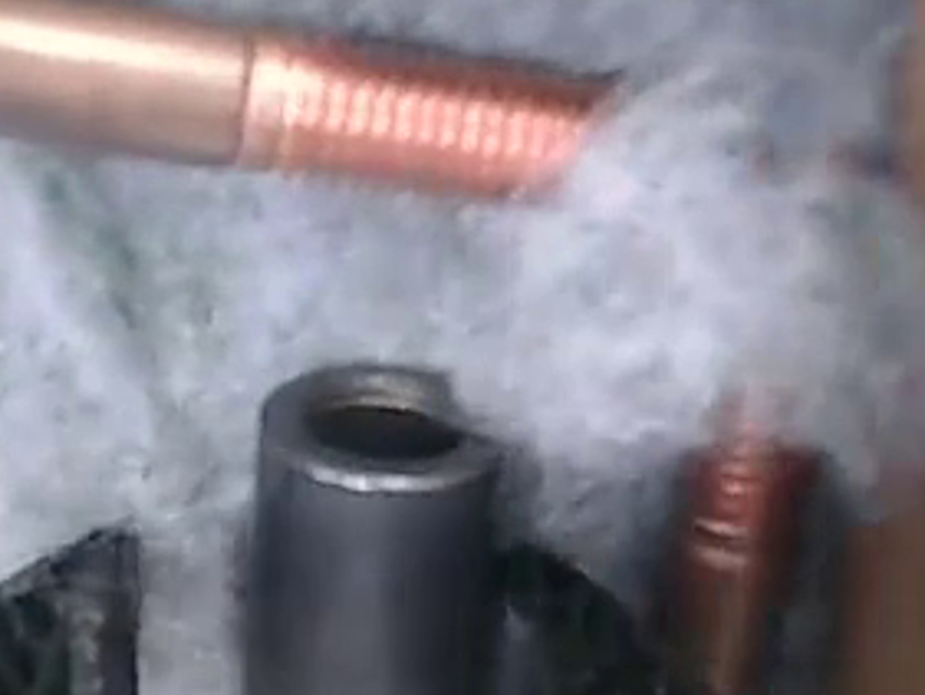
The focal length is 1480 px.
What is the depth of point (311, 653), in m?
0.110
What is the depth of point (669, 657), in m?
0.108
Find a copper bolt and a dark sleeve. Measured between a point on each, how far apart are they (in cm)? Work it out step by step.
Copper bolt: pixel (21, 47), depth: about 9.7 cm
Dark sleeve: pixel (363, 607), depth: about 10.9 cm
Gap in the image plane: about 4.5 cm
Depth gap = 10.9 - 9.7 = 1.2 cm
Total distance = sqrt(gap in the image plane^2 + depth gap^2) = sqrt(4.5^2 + 1.2^2) = 4.7 cm
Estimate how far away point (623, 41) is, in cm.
10.7
